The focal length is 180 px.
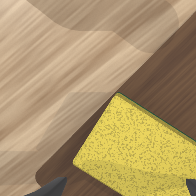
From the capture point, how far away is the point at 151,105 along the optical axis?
0.141 meters

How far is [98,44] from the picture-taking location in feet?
0.471

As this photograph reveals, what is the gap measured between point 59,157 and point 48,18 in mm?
113

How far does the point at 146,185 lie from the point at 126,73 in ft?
0.268

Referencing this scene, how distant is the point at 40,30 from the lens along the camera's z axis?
0.150 m

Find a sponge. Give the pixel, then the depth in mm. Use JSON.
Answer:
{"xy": [144, 153], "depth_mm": 118}

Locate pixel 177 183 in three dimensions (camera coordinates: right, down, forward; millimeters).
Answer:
(53, 57, 116)

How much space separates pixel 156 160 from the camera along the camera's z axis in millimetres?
117

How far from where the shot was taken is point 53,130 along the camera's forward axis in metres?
0.160

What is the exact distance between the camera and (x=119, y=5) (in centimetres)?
13.7

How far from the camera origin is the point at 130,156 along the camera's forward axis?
120mm

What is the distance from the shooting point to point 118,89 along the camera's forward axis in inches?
5.68

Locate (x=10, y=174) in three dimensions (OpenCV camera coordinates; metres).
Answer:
(-0.076, 0.068, 0.172)
